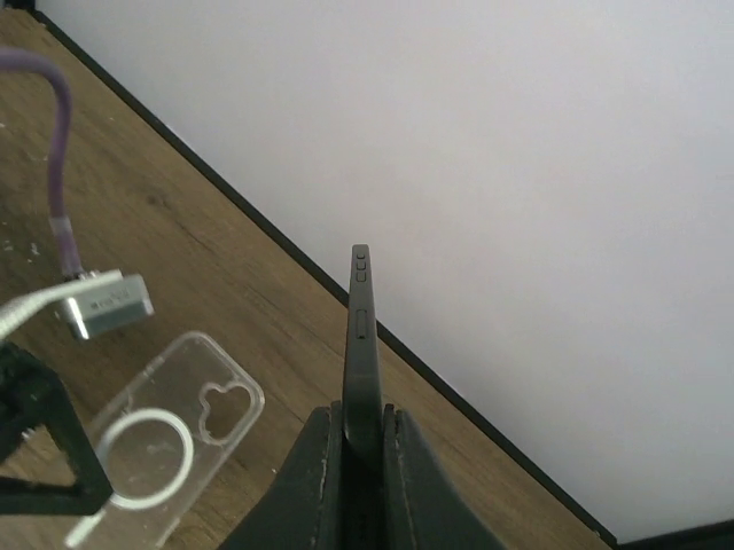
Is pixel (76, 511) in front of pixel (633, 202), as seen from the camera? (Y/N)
Y

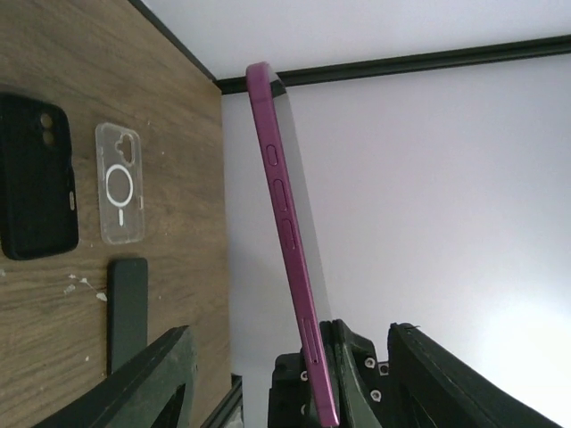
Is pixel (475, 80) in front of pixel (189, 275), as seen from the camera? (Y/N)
N

